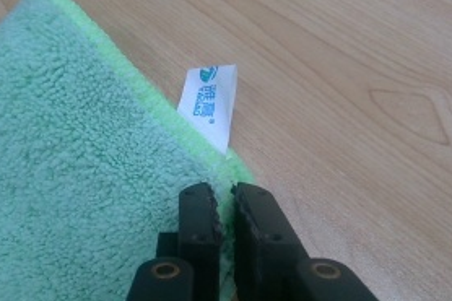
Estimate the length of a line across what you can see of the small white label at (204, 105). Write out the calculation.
Real size ≈ 1.7 cm
Opposite edges: (179, 102), (233, 109)
Apparent size = √((233 − 179)² + (109 − 102)²) = 54 px
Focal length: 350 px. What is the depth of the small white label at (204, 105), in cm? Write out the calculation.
Depth = focal length × real size / apparent size = 350 × 1.7 / 54 = 11.0 cm
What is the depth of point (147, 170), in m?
0.10
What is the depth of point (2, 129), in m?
0.10
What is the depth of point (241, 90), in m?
0.13
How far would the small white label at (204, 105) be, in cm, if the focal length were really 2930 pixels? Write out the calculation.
Depth = focal length × real size / apparent size = 2930 × 1.7 / 54 = 92.2 cm
